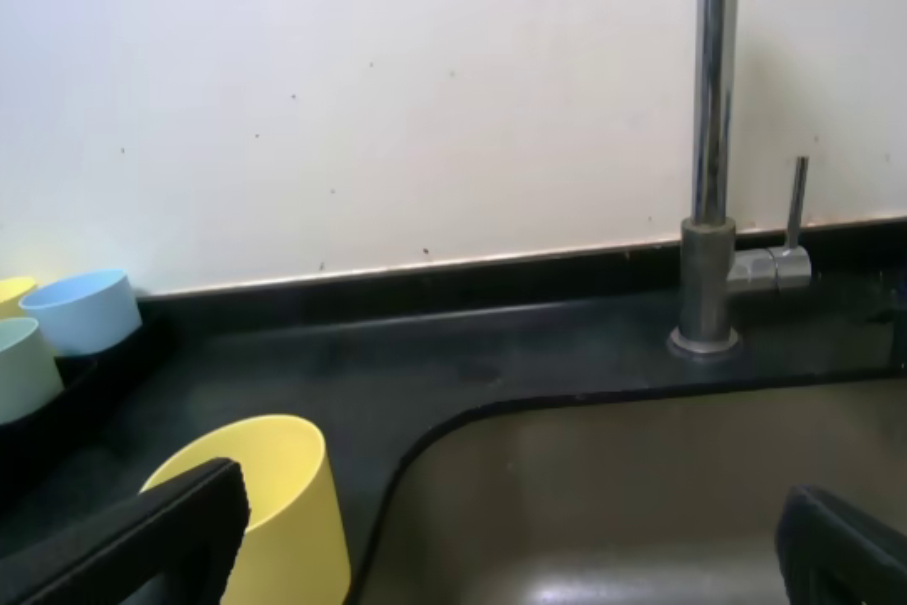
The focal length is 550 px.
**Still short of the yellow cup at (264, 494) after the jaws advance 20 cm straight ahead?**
no

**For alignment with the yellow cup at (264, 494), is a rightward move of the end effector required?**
no

